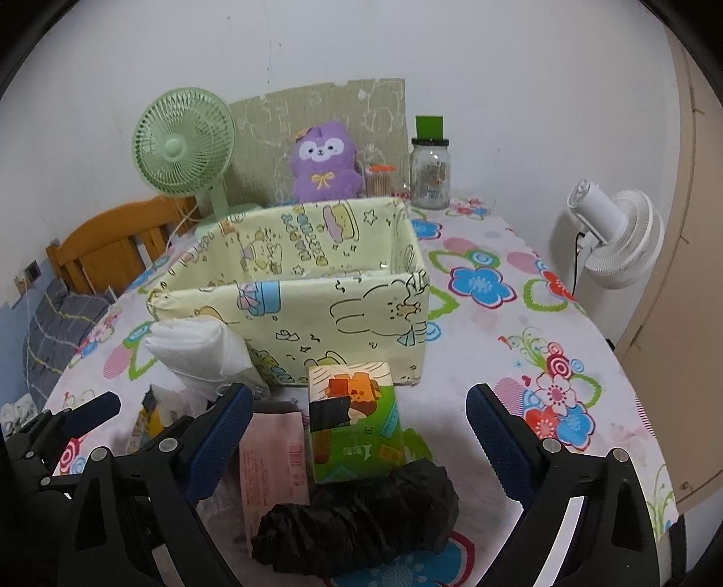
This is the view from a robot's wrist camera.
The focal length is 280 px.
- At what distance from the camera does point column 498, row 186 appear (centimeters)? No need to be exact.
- About 59 cm.
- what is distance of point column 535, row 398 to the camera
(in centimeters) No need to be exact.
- About 17 cm.
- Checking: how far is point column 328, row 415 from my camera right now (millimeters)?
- About 148 mm.
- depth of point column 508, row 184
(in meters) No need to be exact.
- About 0.58 m.
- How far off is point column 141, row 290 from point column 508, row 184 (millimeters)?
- About 834 mm.
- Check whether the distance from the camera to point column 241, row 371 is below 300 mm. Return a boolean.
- True
